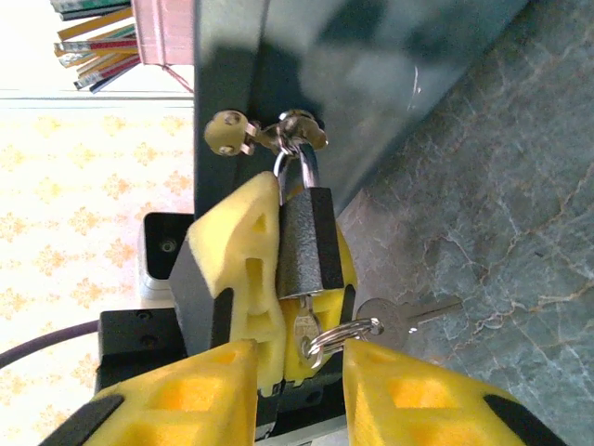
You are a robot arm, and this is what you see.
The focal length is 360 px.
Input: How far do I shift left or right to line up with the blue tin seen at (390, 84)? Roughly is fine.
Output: 3cm right
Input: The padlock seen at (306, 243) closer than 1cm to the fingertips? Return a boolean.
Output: false
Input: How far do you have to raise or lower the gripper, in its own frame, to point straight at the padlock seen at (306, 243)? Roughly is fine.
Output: 2cm up
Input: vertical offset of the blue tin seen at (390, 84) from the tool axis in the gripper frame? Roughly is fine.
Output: 6cm up
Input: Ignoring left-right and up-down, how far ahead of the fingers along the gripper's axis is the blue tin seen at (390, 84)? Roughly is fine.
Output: around 5cm
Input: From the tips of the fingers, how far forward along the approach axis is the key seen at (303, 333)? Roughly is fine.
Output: around 2cm
